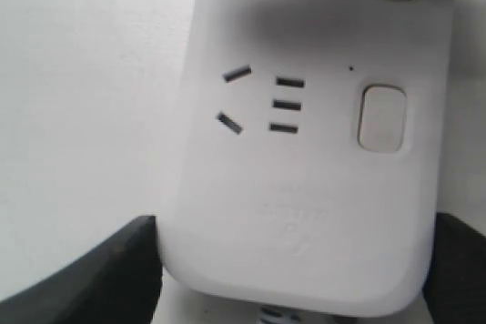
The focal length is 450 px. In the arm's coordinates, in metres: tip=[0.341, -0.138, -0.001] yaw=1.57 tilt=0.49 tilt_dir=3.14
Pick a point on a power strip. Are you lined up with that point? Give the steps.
Power strip: at (302, 202)
Where the gripper would land: (295, 264)
Error right in the image ≈ 0.001 m
Error up in the image ≈ 0.017 m
Image right, in the arm's axes = (cos(yaw), sin(yaw)) = (cos(1.57), sin(1.57)) = (0.001, 1.000)
Image up, in the arm's axes = (-sin(yaw), cos(yaw)) = (-1.000, 0.001)
Move = error right * image right + error up * image up = 0.001 * (0.001, 1.000) + 0.017 * (-1.000, 0.001) = (-0.017, 0.001) m
Goal = tip + move = (0.341, -0.138) + (-0.017, 0.001) = (0.324, -0.137) m
Length of the move = sqrt((-0.017)^2 + 0.001^2) = 0.017 m
Lined up (within 0.02 m)? 0.017 < 0.02, so yes
